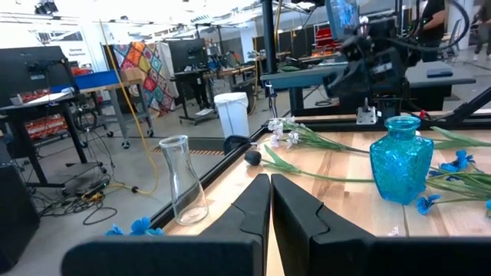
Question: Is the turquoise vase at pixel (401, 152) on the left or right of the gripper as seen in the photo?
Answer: Right.

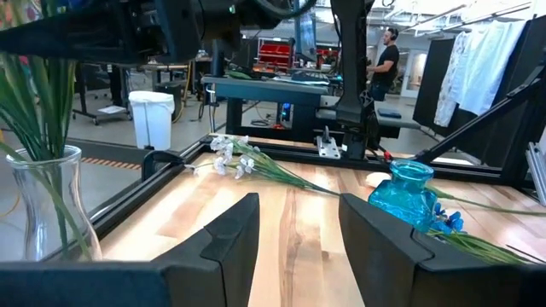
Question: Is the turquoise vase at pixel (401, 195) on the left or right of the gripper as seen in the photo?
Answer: Right.

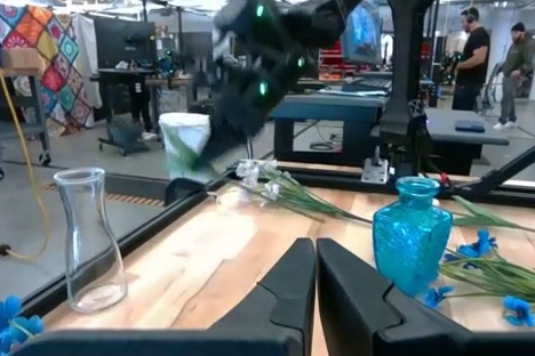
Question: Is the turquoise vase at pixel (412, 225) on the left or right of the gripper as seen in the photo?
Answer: Right.

